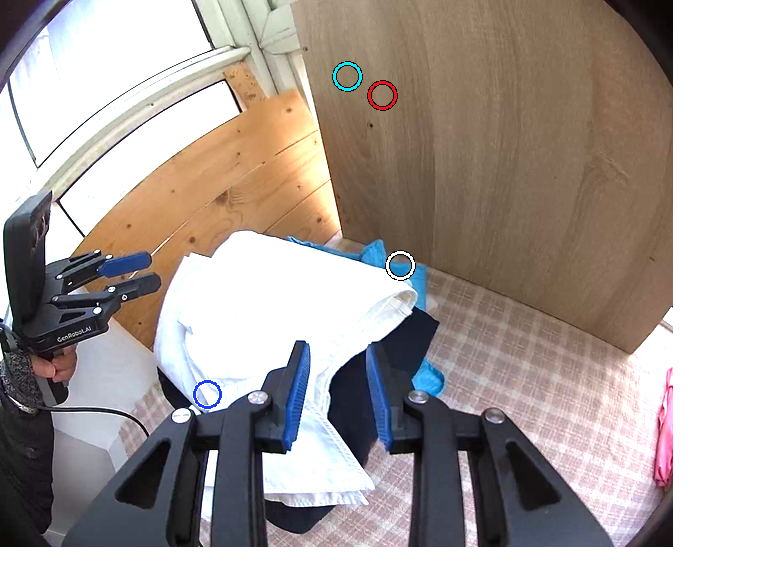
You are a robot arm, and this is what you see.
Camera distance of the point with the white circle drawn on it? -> About 26.0 centimetres.
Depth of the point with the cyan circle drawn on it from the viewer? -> About 22.5 centimetres.
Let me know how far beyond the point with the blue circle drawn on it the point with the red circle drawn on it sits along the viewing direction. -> About 5.0 centimetres.
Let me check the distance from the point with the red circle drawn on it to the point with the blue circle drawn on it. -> About 33.0 centimetres.
